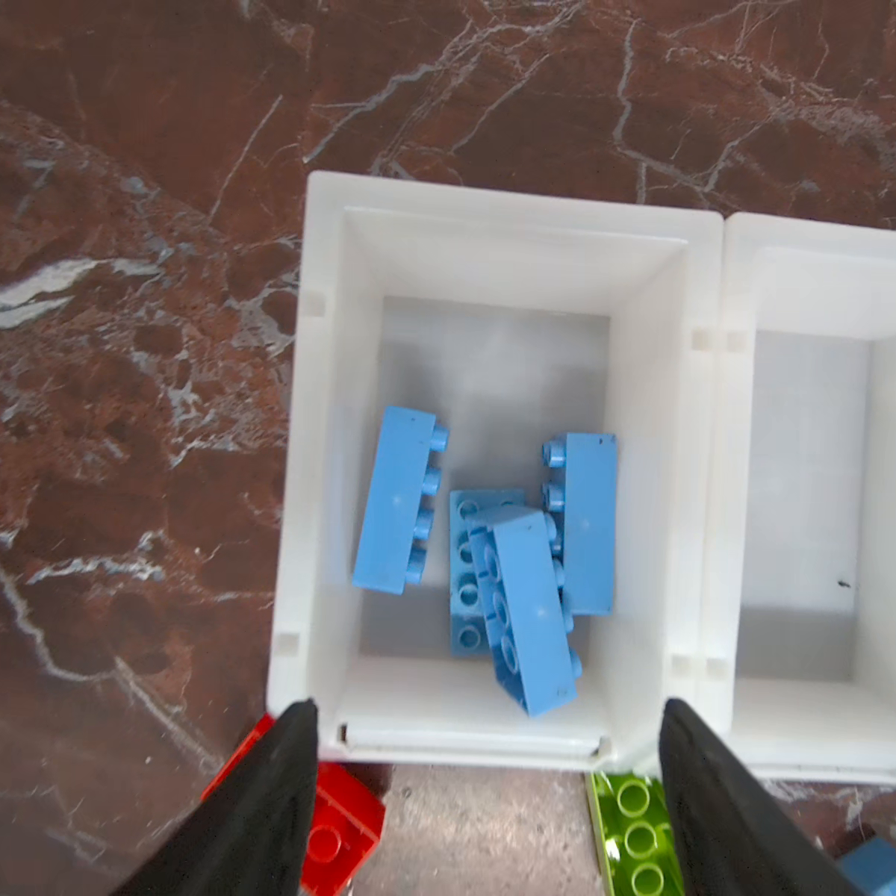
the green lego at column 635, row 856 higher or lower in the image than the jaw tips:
Lower.
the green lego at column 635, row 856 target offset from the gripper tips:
Right by 6.1 cm, then down by 14.0 cm, then forward by 4.9 cm.
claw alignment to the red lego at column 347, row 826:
Left by 5.3 cm, then down by 12.4 cm.
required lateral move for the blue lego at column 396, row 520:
Left.
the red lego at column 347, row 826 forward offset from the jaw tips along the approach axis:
5.2 cm.
